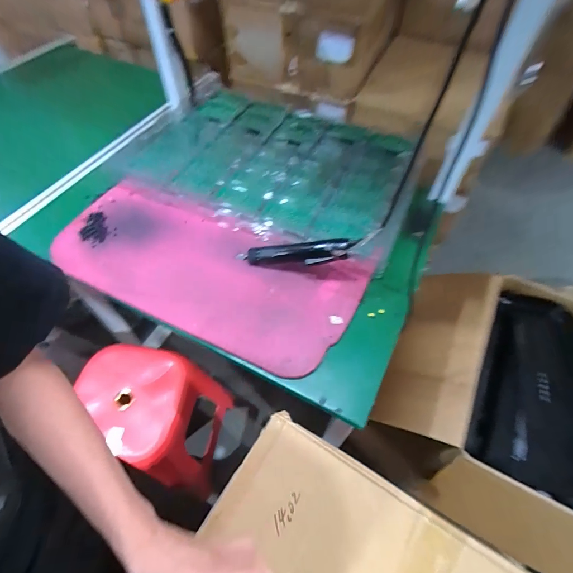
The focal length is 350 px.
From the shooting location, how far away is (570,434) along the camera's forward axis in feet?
2.563

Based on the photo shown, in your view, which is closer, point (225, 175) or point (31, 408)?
point (31, 408)

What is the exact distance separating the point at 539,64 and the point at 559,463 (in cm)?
156.9

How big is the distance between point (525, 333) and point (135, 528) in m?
0.991

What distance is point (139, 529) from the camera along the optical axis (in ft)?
1.086

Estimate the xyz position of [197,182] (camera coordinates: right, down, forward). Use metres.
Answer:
(-0.205, -0.239, 0.796)

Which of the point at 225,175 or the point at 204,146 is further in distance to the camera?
the point at 204,146

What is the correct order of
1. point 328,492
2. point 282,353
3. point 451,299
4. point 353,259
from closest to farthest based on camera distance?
point 328,492 → point 282,353 → point 353,259 → point 451,299

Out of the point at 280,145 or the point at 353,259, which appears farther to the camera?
the point at 280,145

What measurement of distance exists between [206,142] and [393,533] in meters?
0.880

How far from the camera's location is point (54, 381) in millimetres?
346

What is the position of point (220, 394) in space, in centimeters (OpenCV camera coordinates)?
(-22.0, 35.7, 114.8)

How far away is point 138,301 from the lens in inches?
24.78

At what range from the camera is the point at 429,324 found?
921 mm

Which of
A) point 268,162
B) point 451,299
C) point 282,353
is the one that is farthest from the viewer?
point 451,299

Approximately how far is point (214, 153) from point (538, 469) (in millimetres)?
1067

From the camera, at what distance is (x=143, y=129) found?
0.968 meters

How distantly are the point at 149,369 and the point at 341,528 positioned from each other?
0.629 meters

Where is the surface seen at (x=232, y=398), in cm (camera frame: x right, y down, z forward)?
(-20.2, 42.0, 129.7)

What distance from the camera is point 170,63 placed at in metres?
0.948

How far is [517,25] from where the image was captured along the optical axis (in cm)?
52.8

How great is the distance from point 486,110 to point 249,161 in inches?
19.56

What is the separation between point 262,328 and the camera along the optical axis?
24.02 inches
